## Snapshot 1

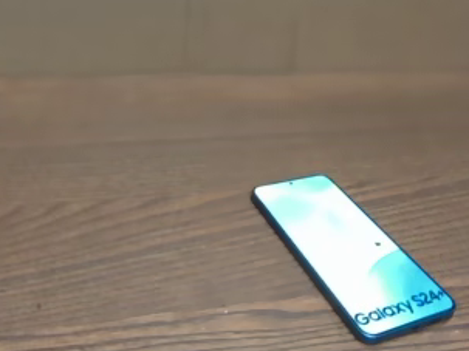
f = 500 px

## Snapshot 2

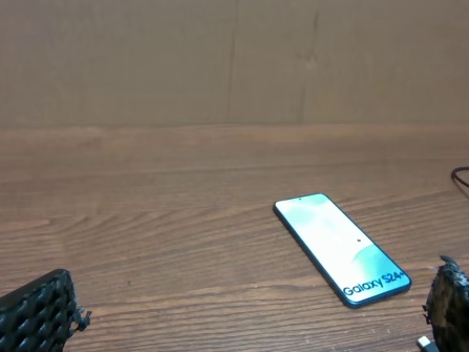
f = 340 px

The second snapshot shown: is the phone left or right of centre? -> right
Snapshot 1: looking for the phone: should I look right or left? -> right
